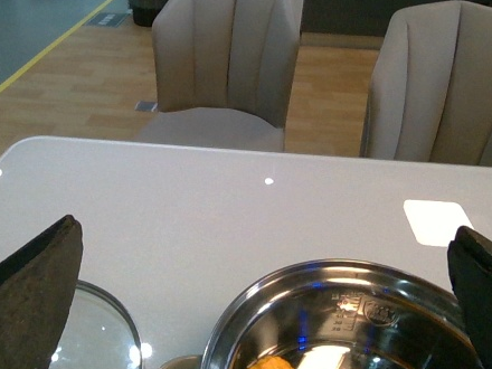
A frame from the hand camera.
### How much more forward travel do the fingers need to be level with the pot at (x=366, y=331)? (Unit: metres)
0.172 metres

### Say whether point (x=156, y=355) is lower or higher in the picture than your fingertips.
Lower

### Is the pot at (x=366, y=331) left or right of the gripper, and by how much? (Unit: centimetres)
Right 11.5 centimetres

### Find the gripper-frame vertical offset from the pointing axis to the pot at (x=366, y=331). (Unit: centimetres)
Down 26.4 centimetres

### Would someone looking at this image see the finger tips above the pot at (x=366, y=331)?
Yes

